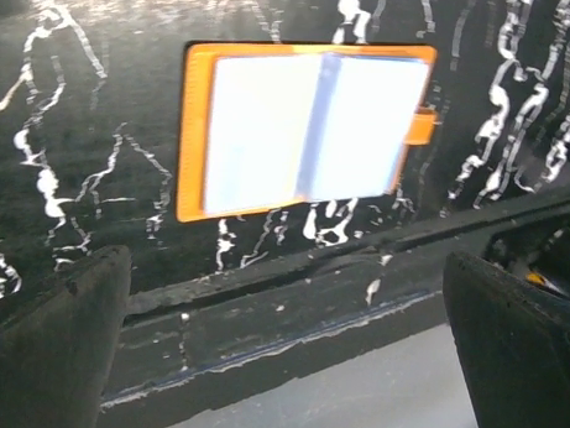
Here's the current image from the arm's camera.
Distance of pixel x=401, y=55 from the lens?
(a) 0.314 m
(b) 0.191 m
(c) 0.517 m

a

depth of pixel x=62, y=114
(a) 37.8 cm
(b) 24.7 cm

b

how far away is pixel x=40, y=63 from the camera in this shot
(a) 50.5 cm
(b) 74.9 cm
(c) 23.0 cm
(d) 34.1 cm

c

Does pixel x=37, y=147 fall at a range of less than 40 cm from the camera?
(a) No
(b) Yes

b

